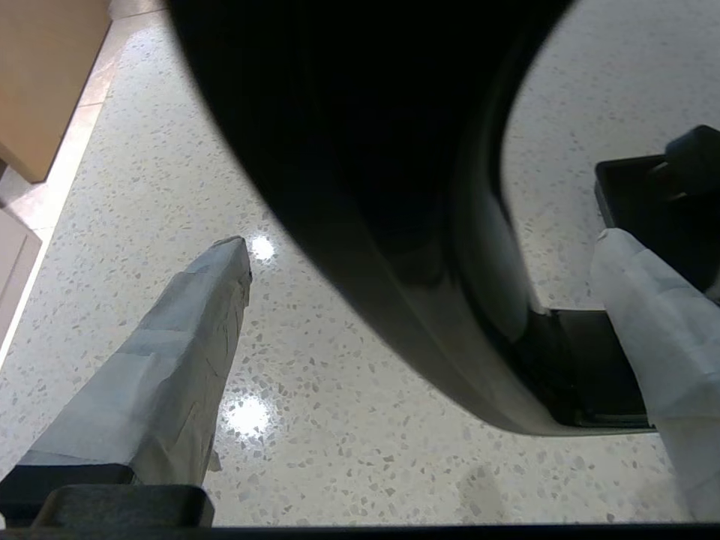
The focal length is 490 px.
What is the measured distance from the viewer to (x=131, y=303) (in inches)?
11.03

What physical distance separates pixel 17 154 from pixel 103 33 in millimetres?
927

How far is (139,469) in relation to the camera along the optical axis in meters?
0.072

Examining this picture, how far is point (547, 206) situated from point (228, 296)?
0.643 feet

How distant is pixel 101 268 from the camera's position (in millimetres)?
300

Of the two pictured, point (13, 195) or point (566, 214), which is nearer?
point (566, 214)

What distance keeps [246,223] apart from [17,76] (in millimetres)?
1903

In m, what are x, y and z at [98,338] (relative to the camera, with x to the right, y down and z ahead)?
(-0.143, 0.038, 0.272)

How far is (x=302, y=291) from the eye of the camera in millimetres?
261

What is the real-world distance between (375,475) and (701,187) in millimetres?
193

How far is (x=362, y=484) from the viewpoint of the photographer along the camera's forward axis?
0.204m

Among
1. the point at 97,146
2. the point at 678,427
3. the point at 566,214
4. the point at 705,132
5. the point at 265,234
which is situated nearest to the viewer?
the point at 678,427

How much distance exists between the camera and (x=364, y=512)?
0.651ft

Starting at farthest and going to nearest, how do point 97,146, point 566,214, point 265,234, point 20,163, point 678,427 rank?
point 20,163 > point 97,146 > point 265,234 > point 566,214 > point 678,427

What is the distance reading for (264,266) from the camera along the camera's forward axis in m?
0.275

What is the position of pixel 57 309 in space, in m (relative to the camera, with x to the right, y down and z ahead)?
(-0.176, 0.023, 0.290)

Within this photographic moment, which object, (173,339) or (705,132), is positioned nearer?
(173,339)

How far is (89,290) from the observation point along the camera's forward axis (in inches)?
11.51

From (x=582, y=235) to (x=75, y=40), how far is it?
7.919ft

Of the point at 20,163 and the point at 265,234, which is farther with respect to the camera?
the point at 20,163

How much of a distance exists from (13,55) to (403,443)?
208.7 cm

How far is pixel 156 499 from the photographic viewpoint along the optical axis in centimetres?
6.4

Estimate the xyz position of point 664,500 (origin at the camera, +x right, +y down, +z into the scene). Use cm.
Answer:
(11.6, 8.8, 17.9)
